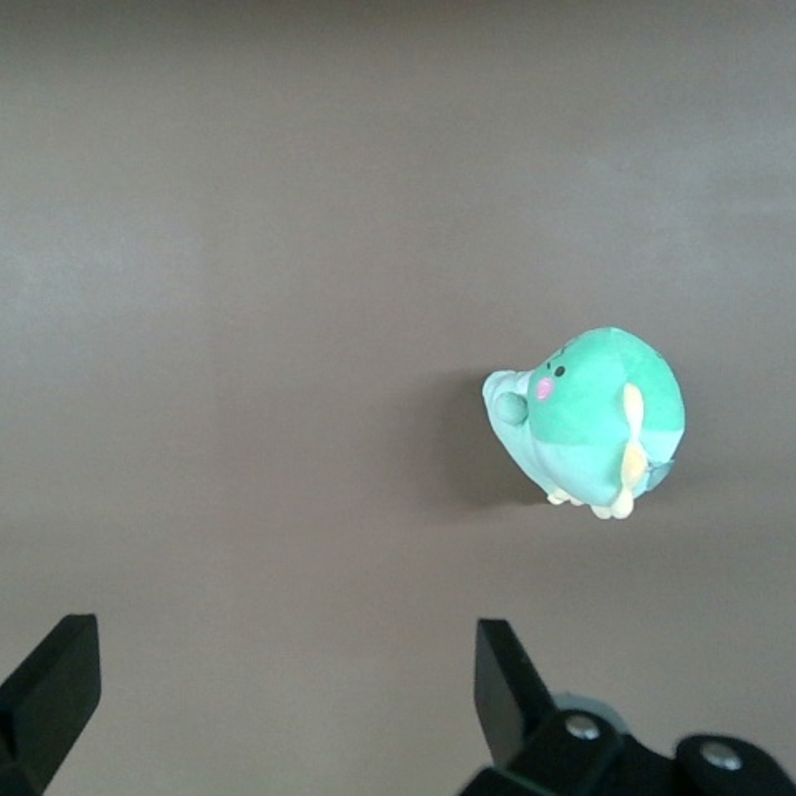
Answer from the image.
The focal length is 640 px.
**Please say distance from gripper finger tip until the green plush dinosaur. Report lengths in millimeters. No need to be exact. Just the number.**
324

